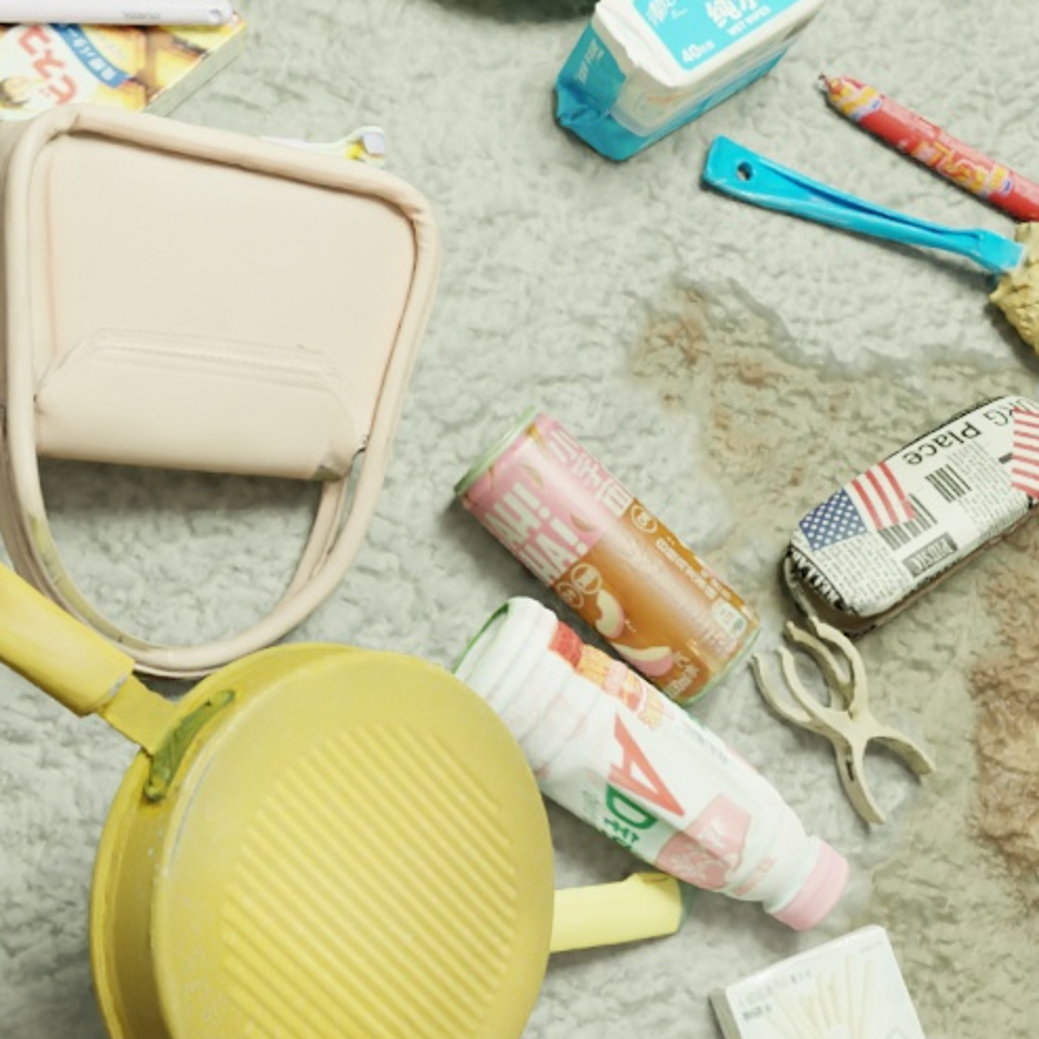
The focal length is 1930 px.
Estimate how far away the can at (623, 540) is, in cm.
87.9
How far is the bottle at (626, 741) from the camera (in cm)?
85.9
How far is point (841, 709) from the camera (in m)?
0.895
